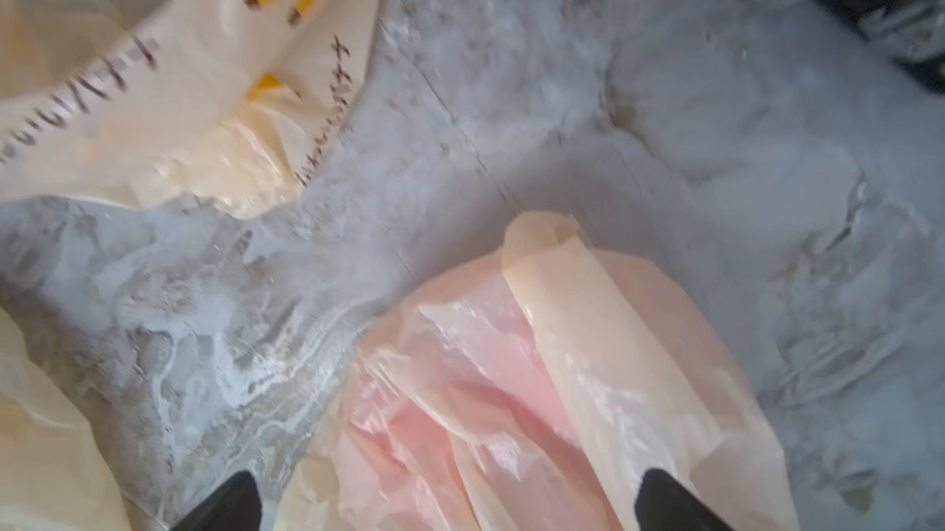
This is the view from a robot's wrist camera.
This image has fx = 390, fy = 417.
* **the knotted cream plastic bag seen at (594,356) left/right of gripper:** right
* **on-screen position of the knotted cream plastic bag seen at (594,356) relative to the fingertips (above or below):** above
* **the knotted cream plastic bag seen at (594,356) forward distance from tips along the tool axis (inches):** 2
